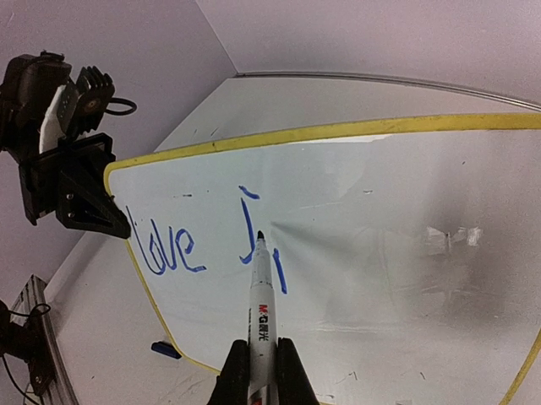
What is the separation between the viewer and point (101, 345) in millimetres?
356

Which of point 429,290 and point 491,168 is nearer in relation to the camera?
point 491,168

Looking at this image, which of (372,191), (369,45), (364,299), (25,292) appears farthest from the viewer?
(25,292)

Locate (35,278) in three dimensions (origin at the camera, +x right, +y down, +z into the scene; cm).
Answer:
(-54.1, 17.9, 52.8)

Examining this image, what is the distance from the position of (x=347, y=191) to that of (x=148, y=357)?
332 millimetres

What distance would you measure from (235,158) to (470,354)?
17.0 cm

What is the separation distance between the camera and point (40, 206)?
0.208m

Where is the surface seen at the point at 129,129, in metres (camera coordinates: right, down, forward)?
(-0.314, -0.174, 0.618)

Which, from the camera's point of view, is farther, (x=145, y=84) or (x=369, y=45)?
(x=145, y=84)

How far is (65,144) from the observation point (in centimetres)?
22.0

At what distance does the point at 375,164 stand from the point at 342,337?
0.106m

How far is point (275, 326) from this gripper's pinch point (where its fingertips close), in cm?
0.9

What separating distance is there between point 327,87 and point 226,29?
35.1cm

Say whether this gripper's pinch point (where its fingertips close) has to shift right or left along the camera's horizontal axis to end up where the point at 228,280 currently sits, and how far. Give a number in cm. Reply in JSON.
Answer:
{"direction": "left", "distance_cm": 2.5}

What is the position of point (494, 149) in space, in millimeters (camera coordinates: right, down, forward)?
(88, -21, 86)

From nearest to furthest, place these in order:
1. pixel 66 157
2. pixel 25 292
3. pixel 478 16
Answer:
pixel 66 157 → pixel 478 16 → pixel 25 292

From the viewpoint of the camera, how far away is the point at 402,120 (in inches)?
3.97

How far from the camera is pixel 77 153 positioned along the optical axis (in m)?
0.224

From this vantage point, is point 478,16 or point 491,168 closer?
point 491,168

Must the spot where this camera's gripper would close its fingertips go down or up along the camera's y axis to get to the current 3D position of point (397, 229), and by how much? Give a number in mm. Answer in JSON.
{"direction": "up", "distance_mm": 40}

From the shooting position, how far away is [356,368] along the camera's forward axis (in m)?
0.162

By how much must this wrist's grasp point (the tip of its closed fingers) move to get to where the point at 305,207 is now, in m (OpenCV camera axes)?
(0.017, -0.050, 0.044)

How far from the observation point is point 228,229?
0.548 feet

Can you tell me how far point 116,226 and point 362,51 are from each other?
0.509 m

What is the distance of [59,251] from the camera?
0.565m

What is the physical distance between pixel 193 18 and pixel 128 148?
0.373 meters

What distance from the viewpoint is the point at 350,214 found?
0.128m
